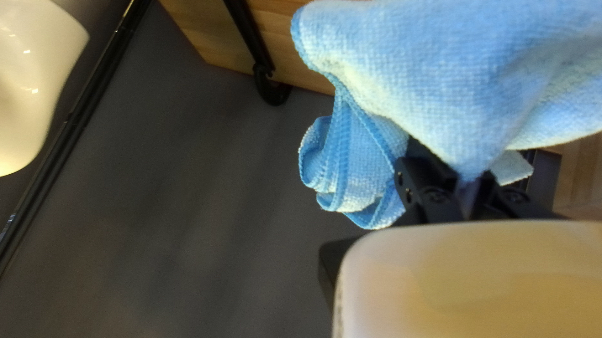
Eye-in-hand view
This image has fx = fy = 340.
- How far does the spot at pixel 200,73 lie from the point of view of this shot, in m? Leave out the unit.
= 0.686
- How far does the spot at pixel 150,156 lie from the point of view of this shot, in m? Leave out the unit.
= 0.653
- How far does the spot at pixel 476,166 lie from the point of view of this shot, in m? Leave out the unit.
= 0.115
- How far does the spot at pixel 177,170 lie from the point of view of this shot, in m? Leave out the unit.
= 0.638
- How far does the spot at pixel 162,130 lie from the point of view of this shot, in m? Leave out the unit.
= 0.664
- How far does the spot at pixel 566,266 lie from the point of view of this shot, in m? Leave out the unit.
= 0.067
